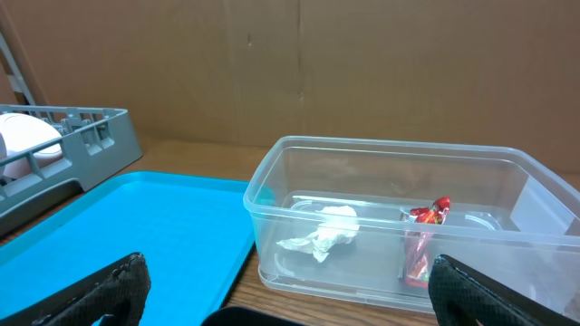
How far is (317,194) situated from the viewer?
1.499ft

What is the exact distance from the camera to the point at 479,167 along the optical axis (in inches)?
15.07

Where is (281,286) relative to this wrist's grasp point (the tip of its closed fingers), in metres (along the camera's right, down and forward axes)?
(-0.006, 0.098, 0.217)

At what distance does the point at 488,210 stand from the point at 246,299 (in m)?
0.34

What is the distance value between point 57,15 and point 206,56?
0.40 metres

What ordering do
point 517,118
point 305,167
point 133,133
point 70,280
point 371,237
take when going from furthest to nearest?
point 133,133 > point 517,118 > point 305,167 > point 70,280 > point 371,237

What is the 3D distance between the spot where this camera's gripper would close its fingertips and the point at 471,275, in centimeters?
5.2

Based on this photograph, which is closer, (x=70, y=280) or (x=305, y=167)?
(x=70, y=280)

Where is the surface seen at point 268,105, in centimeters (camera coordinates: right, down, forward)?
(-4.0, -12.0, 62.4)

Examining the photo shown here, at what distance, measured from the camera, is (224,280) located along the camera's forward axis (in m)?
0.32

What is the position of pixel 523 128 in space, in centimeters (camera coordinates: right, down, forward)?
(40.9, -5.9, 50.5)

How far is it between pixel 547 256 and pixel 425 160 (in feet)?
0.60

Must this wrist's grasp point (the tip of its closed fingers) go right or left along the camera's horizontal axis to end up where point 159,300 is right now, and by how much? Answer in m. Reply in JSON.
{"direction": "left", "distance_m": 0.132}

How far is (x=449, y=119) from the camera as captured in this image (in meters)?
0.53

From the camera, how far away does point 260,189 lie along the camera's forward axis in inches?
12.94

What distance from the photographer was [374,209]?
428 mm

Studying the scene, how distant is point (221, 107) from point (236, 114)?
1.47 inches

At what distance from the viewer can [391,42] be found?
50.7cm

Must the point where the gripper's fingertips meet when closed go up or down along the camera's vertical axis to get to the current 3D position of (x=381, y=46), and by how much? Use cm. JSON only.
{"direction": "up", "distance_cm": 23.7}

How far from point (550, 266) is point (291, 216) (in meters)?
0.22

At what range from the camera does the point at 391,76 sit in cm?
53.1

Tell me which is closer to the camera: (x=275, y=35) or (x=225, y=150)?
(x=275, y=35)

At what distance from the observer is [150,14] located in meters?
0.61

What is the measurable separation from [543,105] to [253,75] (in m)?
0.52

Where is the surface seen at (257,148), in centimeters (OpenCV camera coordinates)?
(-6.7, -2.9, 66.6)

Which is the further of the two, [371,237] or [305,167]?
[305,167]

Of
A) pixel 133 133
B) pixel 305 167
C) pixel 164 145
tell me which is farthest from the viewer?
pixel 164 145
